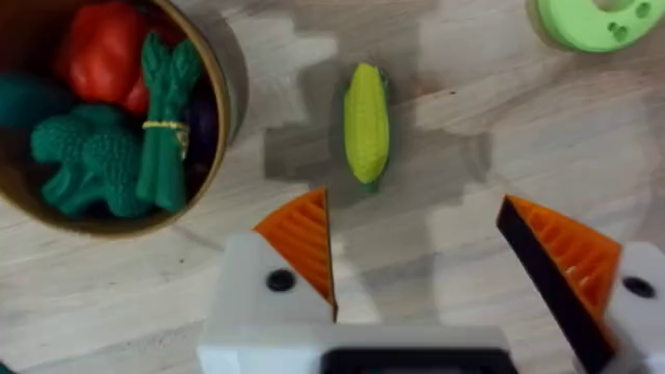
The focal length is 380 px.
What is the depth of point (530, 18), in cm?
27.9
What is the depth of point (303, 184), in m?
0.315
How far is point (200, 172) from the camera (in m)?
0.253
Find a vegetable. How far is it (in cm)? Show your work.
Position in the image: (366, 123)
Opposite edges: (366, 63), (366, 189)
Apparent size = 189 − 63 = 126 px
Actual size ≈ 9.2 cm
Distance from the camera = focal length × actual size ÷ apparent size = 380 × 9.2 ÷ 126 = 27.7 cm
